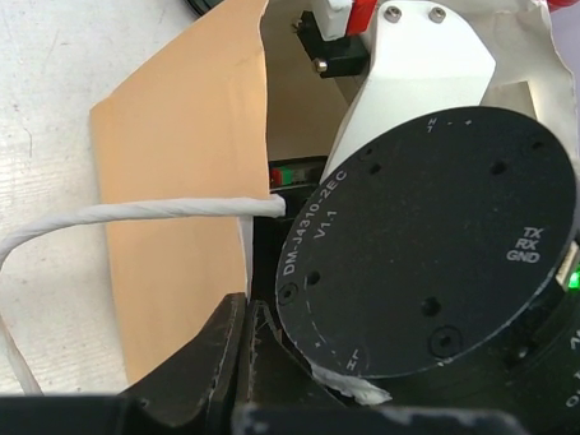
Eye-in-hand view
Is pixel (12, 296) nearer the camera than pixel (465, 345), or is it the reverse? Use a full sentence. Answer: Of pixel (12, 296) and pixel (465, 345), nearest the camera position is pixel (465, 345).
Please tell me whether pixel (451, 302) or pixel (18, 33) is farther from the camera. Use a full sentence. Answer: In this photo, of pixel (451, 302) and pixel (18, 33), the more distant one is pixel (18, 33).
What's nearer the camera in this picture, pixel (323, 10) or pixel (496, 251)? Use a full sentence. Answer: Out of pixel (323, 10) and pixel (496, 251), closest to the camera is pixel (496, 251).
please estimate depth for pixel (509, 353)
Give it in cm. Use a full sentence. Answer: The camera's distance to pixel (509, 353) comes out to 8.9 cm.
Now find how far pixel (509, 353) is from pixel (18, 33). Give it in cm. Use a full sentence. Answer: A straight line from pixel (18, 33) to pixel (509, 353) would be 37.4 cm long.
